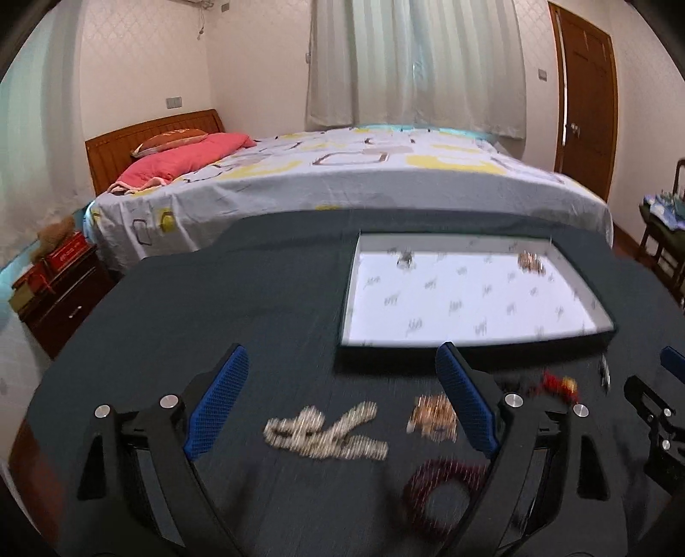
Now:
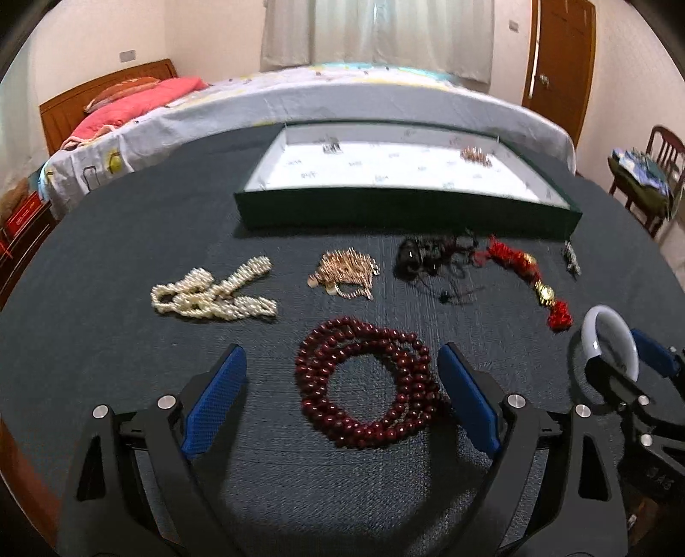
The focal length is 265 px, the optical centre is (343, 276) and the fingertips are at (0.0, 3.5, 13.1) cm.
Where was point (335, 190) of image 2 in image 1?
[427, 348]
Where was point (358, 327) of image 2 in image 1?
[448, 467]
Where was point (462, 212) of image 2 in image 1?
[525, 350]
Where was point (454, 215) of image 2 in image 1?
[518, 355]
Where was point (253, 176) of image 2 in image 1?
[346, 312]
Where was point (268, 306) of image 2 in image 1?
[378, 449]
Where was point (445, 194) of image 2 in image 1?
[513, 345]
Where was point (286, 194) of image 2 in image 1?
[384, 349]
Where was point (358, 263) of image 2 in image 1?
[445, 410]
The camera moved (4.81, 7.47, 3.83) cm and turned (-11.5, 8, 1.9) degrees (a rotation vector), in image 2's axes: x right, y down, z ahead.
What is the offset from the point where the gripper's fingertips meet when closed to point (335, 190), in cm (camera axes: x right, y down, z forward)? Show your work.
Same point in image 1: (427, 348)
Lens distortion: too large to triangulate
Estimated depth ~ 18.2 cm
Right of the camera ~ -0.5 cm
Down from the camera ~ -6.2 cm
From the fingertips = (right, down, depth) - fingertips = (-0.5, -6.2, 18.2) - (0.0, 3.5, 13.1) = (-0.5, -9.7, 5.1) cm
Between the fingers? no
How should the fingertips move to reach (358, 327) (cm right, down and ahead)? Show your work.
Same point in image 1: (448, 467)
Lens distortion: too large to triangulate
Estimated depth ~ 13.6 cm
Right of the camera = (x - centre x) * depth / focal length = (358 - 343) * 13.6 / 265 = 0.8 cm
Down from the camera = (y - centre y) * depth / focal length = (327 - 276) * 13.6 / 265 = 2.6 cm
From the fingertips = (right, down, depth) - fingertips = (0.8, 2.6, 13.6) - (0.0, 3.5, 13.1) = (0.8, -0.9, 0.5) cm
Between the fingers? maybe
